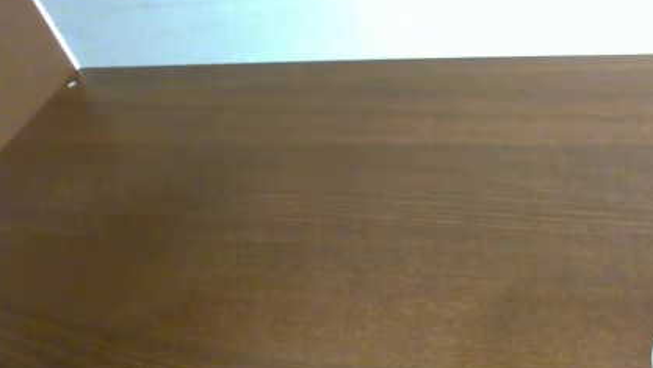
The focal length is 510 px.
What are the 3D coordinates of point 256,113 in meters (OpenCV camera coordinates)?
(-0.077, -0.078, 0.595)

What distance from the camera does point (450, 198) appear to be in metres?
0.441

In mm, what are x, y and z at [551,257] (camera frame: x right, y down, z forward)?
(175, 57, 374)

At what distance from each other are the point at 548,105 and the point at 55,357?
494mm

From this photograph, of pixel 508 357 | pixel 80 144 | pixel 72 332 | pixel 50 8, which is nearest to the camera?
pixel 508 357

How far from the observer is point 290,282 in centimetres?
41.4

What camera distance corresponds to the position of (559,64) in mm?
544

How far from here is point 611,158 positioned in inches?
17.01

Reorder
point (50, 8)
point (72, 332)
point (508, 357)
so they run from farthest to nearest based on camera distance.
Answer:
1. point (50, 8)
2. point (72, 332)
3. point (508, 357)

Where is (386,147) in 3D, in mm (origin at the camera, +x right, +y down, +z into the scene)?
(60, -35, 506)

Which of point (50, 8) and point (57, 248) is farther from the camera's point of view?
point (50, 8)

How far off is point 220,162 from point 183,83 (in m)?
0.177

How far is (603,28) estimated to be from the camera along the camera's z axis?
52.1 centimetres

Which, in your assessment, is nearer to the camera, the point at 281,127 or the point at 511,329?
the point at 511,329

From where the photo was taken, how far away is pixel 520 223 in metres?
0.404

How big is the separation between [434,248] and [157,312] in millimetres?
231

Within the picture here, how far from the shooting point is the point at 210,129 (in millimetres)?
591

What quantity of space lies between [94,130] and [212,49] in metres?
0.173

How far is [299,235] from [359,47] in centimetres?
27.6

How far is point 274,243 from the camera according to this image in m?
0.449

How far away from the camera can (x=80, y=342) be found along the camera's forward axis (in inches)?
16.50

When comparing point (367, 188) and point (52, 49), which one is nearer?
point (367, 188)

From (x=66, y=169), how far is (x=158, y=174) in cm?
11.8
